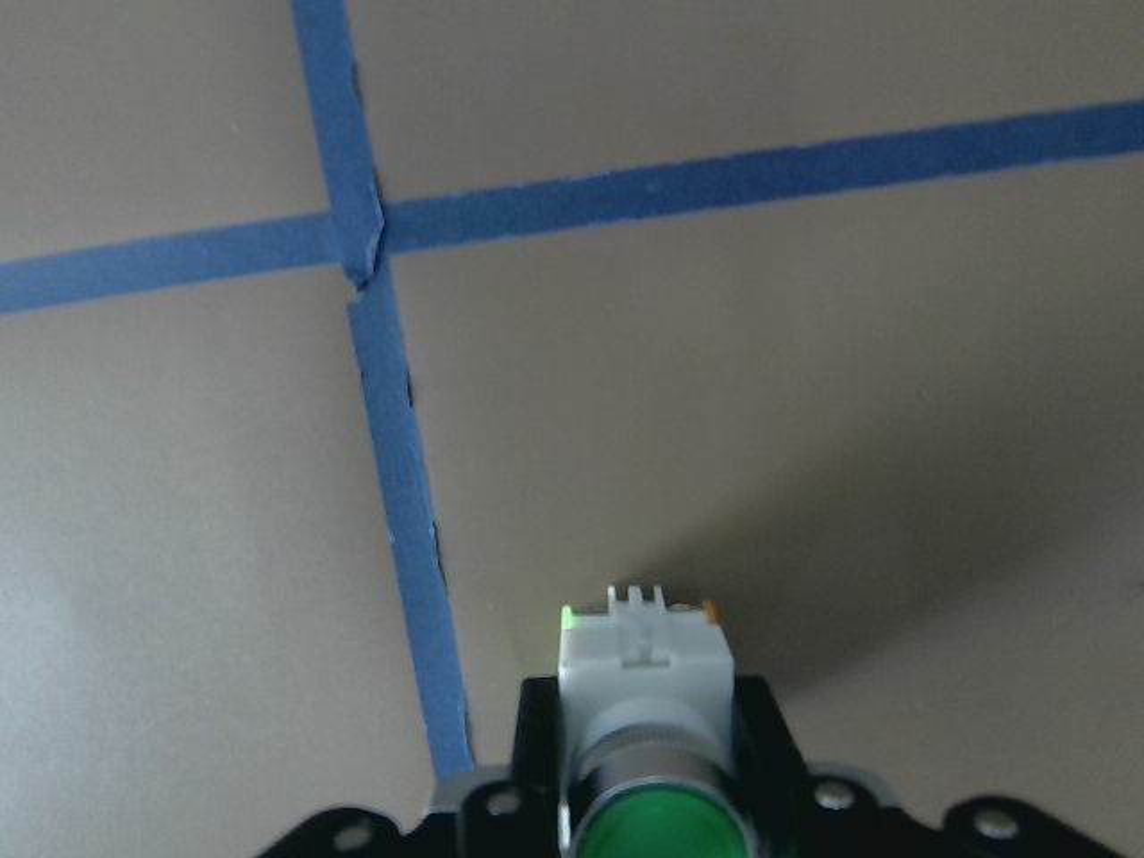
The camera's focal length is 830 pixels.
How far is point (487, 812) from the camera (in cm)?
11.0
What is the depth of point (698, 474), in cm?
17.0
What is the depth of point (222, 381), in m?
0.168
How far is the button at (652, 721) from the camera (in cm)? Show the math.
True span ≈ 2.9 cm
Edge pixels: (560, 721), (733, 721)
Span in pixels = 733 - 560 = 173 px
Distance from the camera = focal length * true span / span in pixels = 830 * 2.9 / 173 = 13.9 cm
